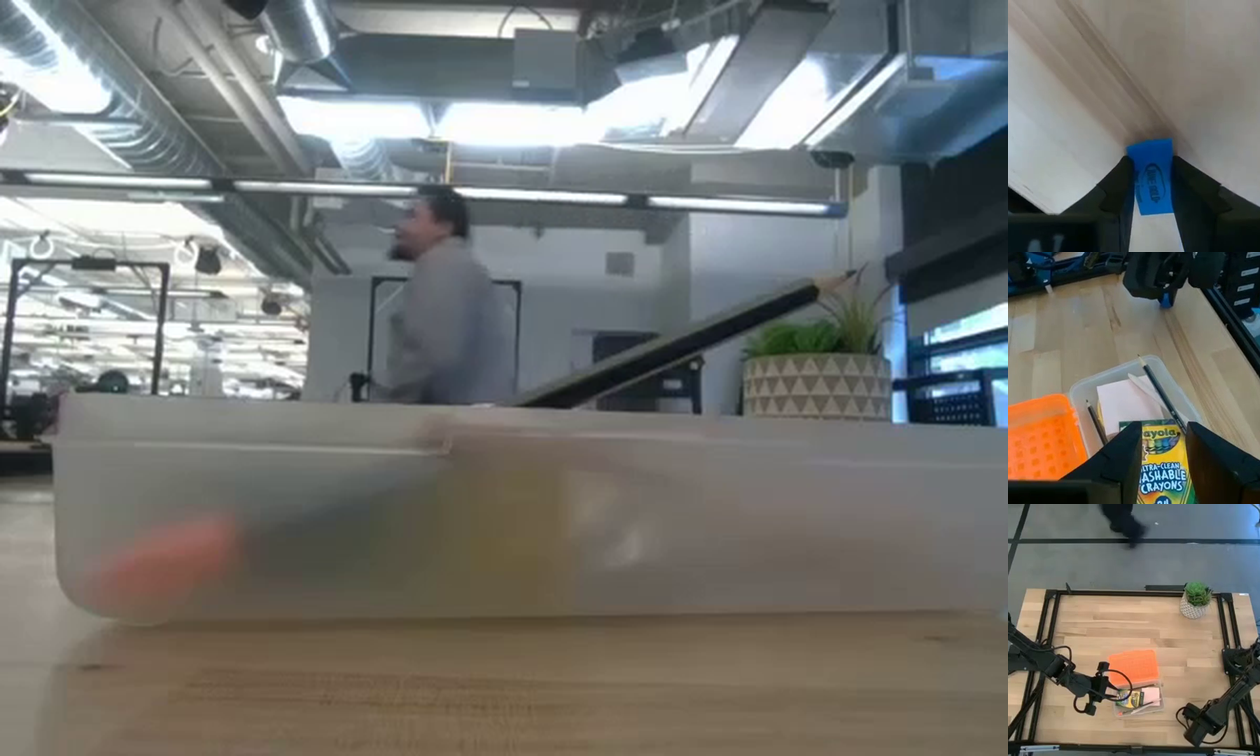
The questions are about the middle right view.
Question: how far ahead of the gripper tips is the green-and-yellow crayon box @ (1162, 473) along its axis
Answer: 110 millimeters

